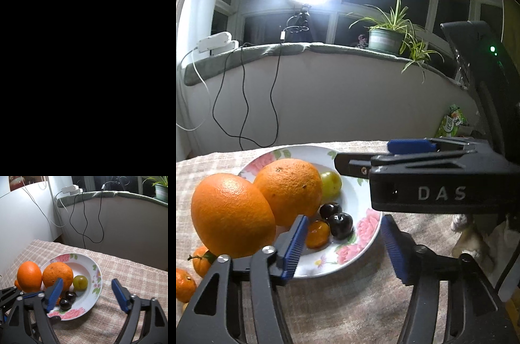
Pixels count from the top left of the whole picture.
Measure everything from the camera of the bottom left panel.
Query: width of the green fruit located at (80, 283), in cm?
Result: ~3.3 cm
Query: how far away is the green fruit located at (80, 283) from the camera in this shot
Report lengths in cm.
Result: ~16.3 cm
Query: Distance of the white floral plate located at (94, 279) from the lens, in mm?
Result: ~172 mm
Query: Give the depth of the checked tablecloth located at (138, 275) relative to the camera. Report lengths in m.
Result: ~0.182 m
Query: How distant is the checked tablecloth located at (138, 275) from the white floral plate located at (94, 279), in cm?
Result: ~12.5 cm
